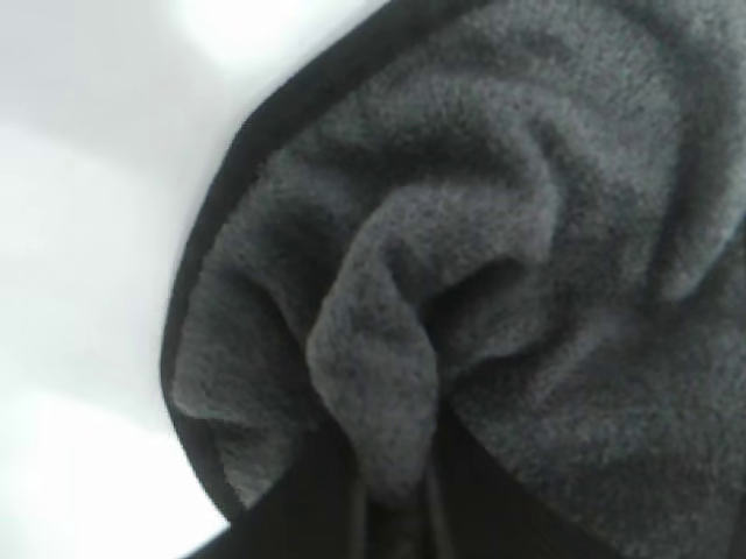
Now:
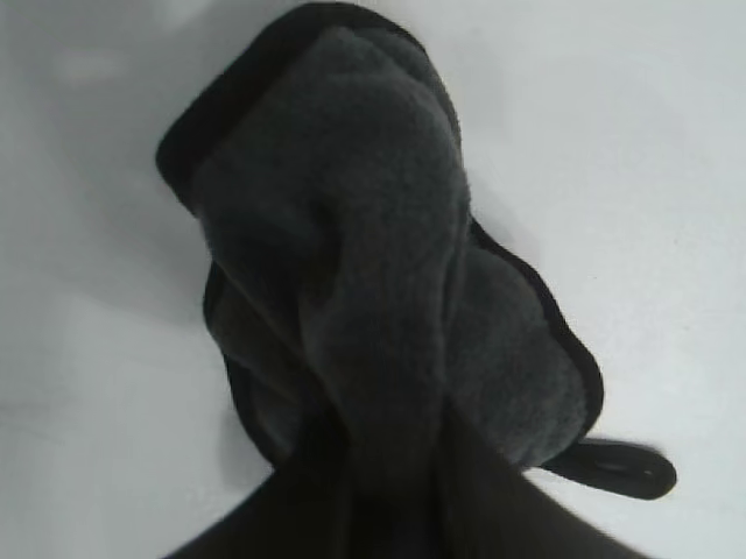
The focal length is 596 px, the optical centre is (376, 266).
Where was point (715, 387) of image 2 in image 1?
out of view
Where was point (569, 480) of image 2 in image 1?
out of view
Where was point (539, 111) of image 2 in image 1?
out of view
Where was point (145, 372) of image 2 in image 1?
out of view
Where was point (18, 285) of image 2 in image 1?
out of view
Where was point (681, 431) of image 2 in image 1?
out of view
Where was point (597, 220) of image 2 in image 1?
out of view
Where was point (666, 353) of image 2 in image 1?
out of view
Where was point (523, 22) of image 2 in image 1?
out of view
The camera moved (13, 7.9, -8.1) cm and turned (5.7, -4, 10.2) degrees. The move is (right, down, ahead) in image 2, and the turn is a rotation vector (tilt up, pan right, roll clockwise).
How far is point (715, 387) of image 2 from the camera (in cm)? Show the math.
Same point in image 1: out of view, so can't triangulate
Depth ≈ 20.7 cm
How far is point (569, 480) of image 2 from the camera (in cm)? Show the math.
Same point in image 1: out of view, so can't triangulate
Depth ≈ 21.2 cm
